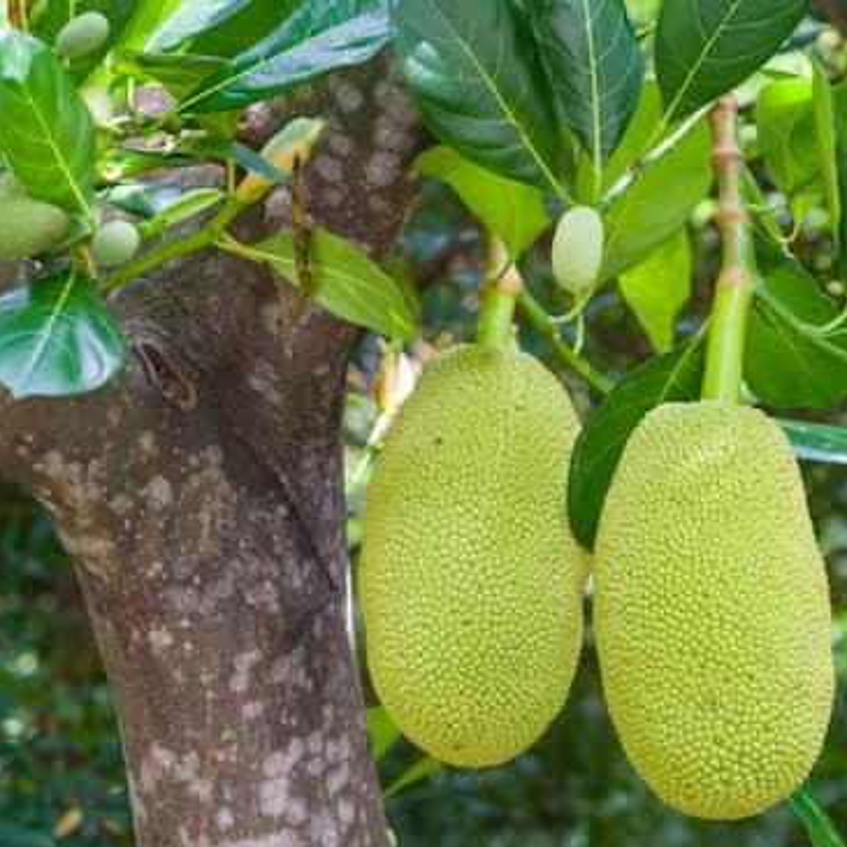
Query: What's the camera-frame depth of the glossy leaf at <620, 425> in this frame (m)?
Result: 2.58
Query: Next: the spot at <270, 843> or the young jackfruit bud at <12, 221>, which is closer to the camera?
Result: young jackfruit bud at <12, 221>
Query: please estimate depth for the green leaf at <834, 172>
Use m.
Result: 2.48
